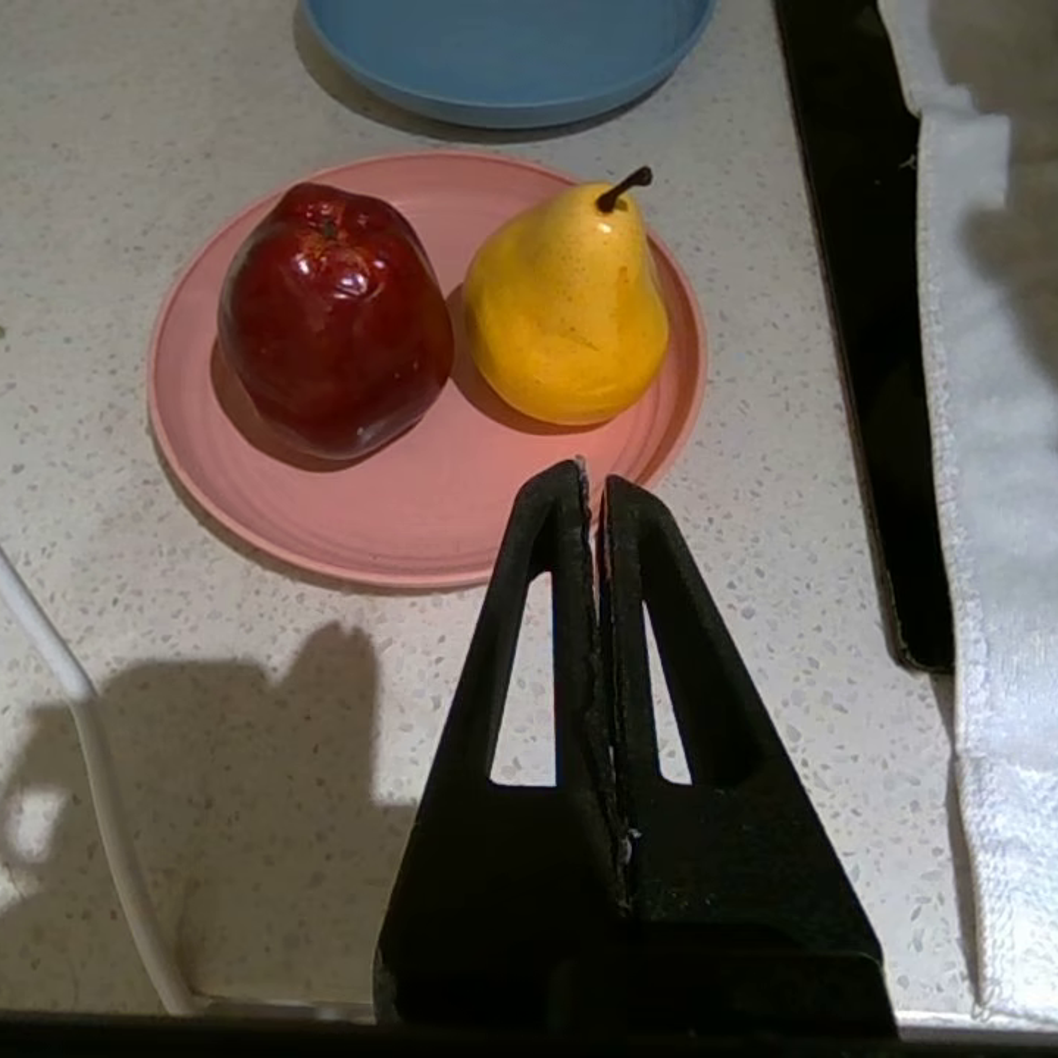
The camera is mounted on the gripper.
Which way should the camera turn, left or right, for the apple to leave the frame before whatever is at the centre of the current view does?
=> Right
To stop the apple from being pushed sideways into the yellow pear, which side of the apple should a stopper go on, left or right, as the camera sees it?
=> Right
